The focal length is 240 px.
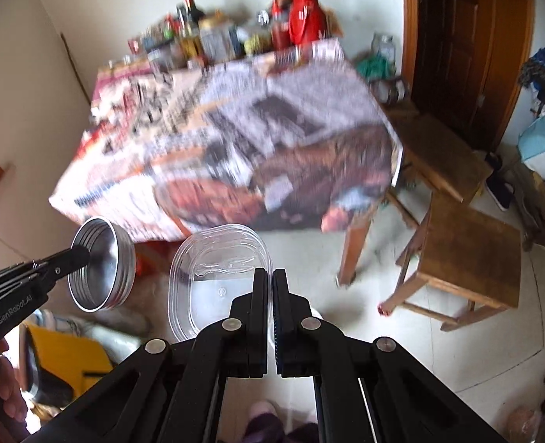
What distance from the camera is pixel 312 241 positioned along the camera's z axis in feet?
3.44

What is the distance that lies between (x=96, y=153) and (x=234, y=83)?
0.39 m

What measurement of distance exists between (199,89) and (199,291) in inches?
21.40

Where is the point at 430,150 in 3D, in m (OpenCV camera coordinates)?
(0.511, -0.225, 0.629)

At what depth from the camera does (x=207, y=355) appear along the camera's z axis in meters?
0.06

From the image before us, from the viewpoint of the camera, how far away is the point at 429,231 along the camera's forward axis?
507 mm

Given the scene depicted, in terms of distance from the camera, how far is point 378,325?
2.646 ft

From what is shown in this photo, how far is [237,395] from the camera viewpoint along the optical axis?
0.75 meters

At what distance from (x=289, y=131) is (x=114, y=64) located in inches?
30.70

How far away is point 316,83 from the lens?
1.401 ft

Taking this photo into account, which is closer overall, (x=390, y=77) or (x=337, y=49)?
(x=337, y=49)

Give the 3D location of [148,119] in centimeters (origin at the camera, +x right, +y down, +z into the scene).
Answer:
(-30.0, -24.8, 49.1)

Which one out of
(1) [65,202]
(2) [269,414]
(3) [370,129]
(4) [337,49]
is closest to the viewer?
(3) [370,129]

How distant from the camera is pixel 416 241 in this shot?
705 mm

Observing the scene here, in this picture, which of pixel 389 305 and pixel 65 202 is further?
pixel 389 305

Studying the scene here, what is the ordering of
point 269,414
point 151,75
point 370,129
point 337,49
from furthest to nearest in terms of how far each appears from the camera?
1. point 269,414
2. point 151,75
3. point 337,49
4. point 370,129

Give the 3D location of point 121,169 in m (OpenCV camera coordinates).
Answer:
(-0.296, -0.101, 0.398)

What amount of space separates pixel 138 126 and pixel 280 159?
1.287 feet

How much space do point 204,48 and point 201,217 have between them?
0.52 m

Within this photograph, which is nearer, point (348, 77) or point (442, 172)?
point (348, 77)

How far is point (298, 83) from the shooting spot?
1.433 ft

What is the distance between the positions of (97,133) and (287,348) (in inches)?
29.57

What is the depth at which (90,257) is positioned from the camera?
0.528 feet
